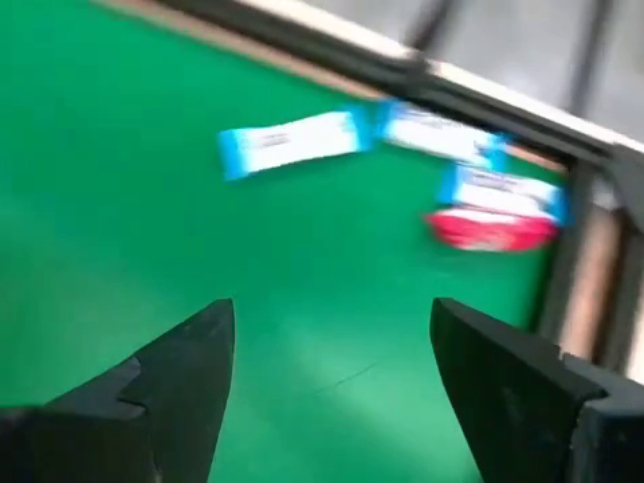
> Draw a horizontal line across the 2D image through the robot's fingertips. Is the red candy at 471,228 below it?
no
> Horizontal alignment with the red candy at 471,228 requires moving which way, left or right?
right
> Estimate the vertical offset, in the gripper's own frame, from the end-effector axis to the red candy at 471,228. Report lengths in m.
down: 0.044
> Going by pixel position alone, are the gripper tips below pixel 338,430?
no
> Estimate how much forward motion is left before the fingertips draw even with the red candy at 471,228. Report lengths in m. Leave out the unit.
0.199
